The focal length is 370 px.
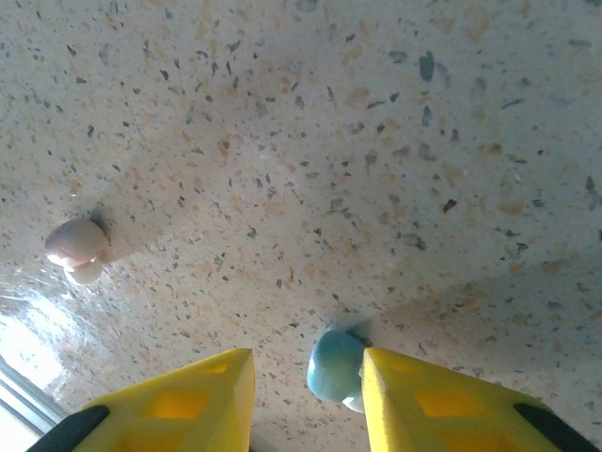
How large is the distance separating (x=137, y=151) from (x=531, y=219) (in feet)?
0.338

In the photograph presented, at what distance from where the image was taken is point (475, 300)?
0.089 m

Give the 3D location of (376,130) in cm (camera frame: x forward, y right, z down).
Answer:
(8.0, 1.6, -2.2)

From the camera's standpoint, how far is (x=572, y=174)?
70mm

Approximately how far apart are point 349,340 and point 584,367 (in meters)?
0.057

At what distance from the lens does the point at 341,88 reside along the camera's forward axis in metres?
0.079

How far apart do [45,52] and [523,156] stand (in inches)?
4.97

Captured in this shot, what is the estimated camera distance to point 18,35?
105 mm

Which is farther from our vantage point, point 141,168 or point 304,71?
point 141,168

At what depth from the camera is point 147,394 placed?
68 mm

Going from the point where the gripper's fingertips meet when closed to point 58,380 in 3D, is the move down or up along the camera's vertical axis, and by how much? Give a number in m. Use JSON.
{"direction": "down", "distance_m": 0.049}

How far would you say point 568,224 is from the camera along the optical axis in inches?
2.92

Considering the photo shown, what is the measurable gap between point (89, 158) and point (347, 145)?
0.277 ft

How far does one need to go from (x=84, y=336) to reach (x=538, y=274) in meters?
0.180

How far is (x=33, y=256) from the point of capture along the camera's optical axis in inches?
6.06

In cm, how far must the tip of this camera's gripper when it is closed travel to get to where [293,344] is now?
2.6

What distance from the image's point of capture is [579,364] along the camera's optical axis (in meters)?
0.086

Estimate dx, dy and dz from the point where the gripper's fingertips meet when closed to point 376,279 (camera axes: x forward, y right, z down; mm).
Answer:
(4, 18, -22)

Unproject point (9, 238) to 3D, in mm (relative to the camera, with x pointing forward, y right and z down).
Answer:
(155, -124, 4)

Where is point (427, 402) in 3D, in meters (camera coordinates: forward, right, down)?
(0.069, 0.024, 0.033)

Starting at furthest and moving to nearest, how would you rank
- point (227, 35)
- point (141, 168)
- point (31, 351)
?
1. point (31, 351)
2. point (141, 168)
3. point (227, 35)

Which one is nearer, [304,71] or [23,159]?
[304,71]

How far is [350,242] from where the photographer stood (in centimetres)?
9.5

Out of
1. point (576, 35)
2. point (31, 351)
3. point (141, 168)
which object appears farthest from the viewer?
point (31, 351)

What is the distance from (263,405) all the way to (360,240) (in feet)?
0.278

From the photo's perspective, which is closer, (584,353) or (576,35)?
(576,35)

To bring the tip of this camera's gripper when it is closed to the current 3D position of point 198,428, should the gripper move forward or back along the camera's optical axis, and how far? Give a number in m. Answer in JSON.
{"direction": "back", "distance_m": 0.036}
